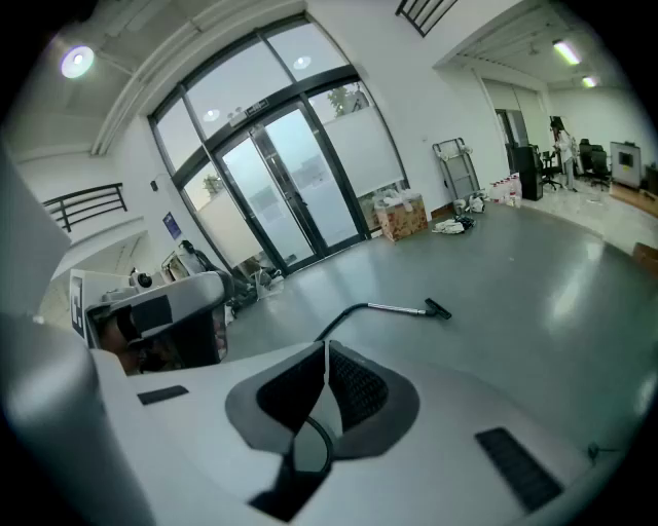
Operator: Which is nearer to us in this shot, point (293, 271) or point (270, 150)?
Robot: Point (270, 150), I think.
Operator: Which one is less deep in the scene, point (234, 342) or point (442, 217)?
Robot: It's point (234, 342).
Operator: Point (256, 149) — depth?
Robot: Depth: 1.88 meters.
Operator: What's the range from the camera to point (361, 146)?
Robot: 1.94 meters.
